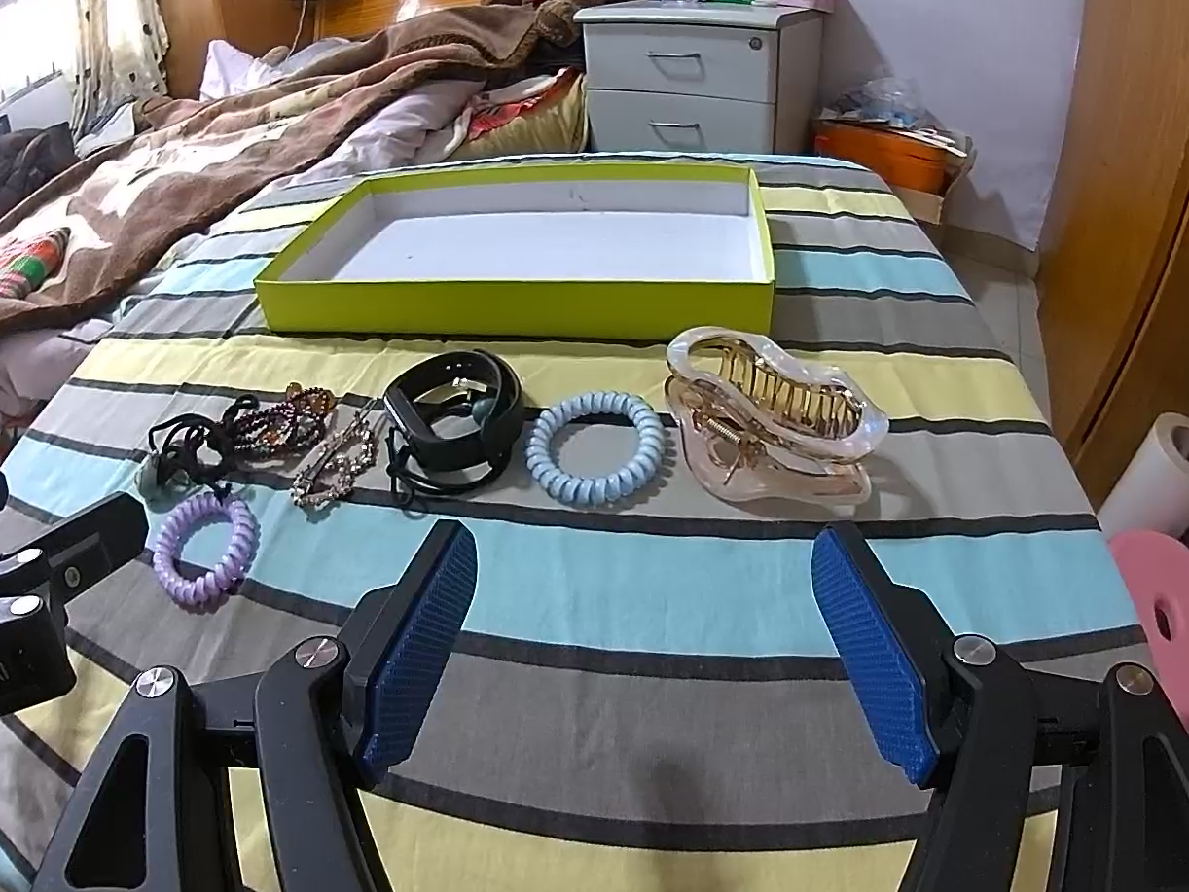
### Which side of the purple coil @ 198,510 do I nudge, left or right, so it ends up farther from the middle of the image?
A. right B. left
A

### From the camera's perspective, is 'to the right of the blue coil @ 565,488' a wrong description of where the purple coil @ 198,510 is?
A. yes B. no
A

